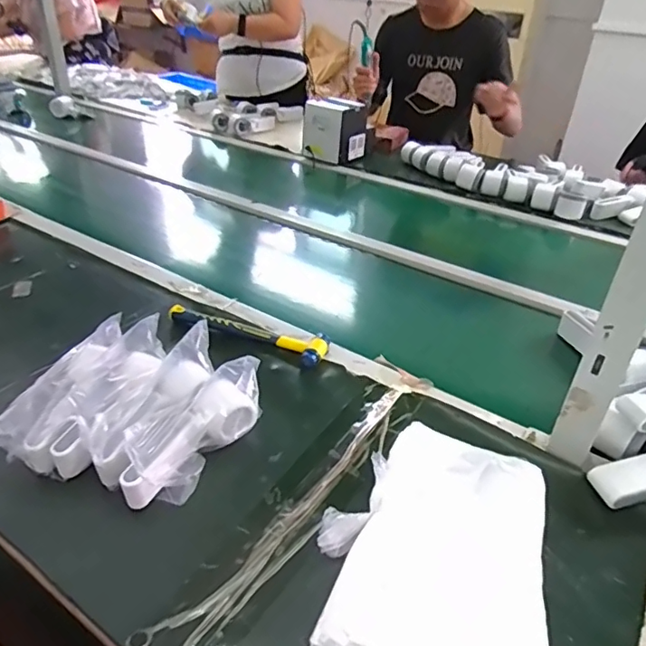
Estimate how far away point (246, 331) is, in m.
0.75
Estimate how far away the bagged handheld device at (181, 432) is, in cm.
57.3
